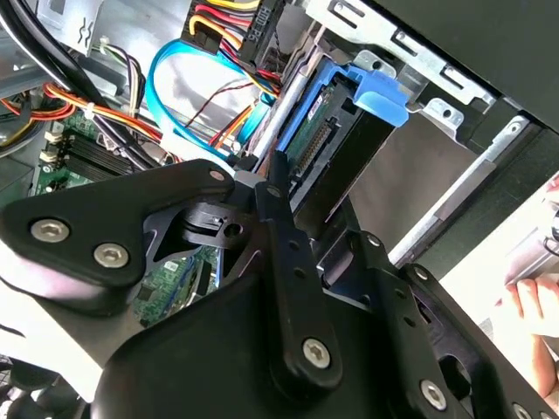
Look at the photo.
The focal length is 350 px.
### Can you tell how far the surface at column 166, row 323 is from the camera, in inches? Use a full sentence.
In camera coordinates, the surface at column 166, row 323 has a depth of 2.6 inches.

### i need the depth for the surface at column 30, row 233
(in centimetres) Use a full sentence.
The distance from the camera to the surface at column 30, row 233 is 6.4 centimetres.

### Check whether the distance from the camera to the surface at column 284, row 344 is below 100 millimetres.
yes

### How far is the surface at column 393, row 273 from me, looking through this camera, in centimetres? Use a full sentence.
Seen from the camera, the surface at column 393, row 273 lies at a depth of 11.4 centimetres.

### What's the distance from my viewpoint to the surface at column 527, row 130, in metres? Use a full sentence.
The surface at column 527, row 130 has a depth from the camera of 0.130 metres.

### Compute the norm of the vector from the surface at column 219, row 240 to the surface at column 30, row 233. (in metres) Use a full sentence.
Going straight from the surface at column 219, row 240 to the surface at column 30, row 233 covers 0.053 metres.

